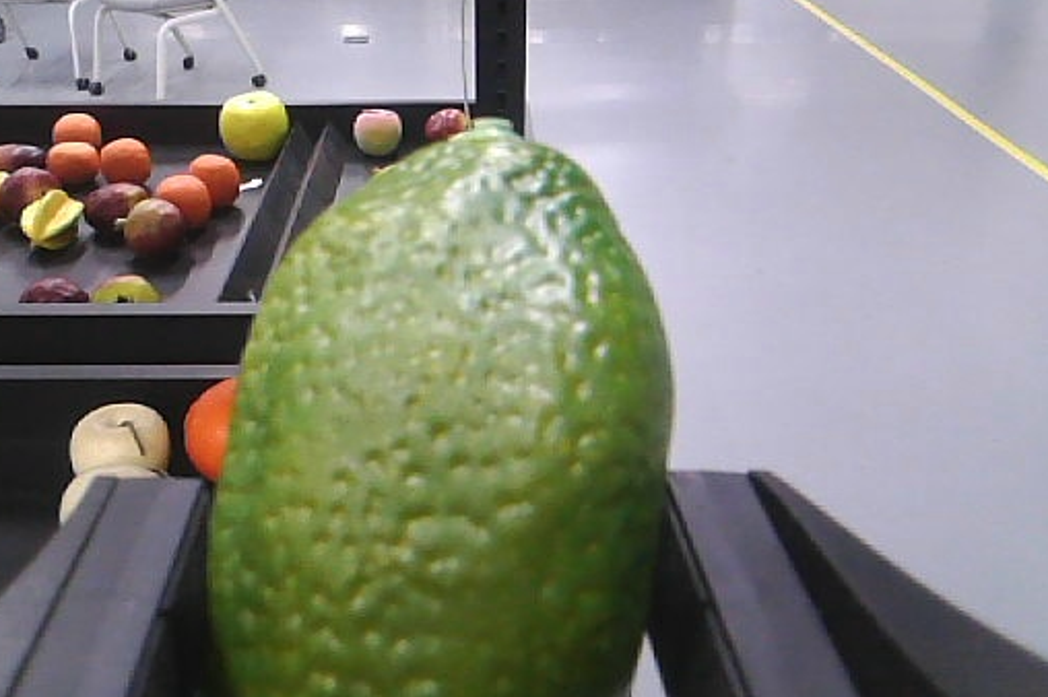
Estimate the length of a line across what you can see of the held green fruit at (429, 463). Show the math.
Actual size: about 4.7 cm
Edge pixels: (227, 449), (667, 480)
Apparent size = sqrt((667 - 227)^2 + (480 - 449)^2) = 441 px
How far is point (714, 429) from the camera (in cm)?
222.0
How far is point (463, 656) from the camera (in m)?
0.093
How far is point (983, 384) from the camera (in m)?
2.358
